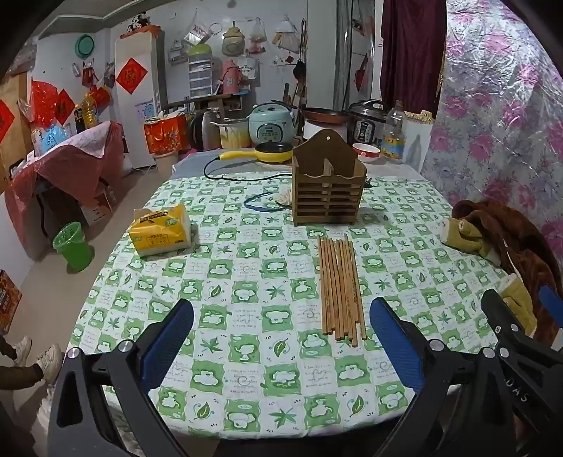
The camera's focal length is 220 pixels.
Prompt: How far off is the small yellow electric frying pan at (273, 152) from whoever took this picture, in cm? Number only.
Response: 74

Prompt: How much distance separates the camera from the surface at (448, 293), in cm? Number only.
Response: 31

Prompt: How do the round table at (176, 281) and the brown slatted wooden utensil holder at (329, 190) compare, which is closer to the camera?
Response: round table

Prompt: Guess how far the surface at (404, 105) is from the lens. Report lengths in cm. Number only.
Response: 85

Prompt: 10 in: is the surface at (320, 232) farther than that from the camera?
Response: yes

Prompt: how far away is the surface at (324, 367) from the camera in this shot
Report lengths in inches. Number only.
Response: 9

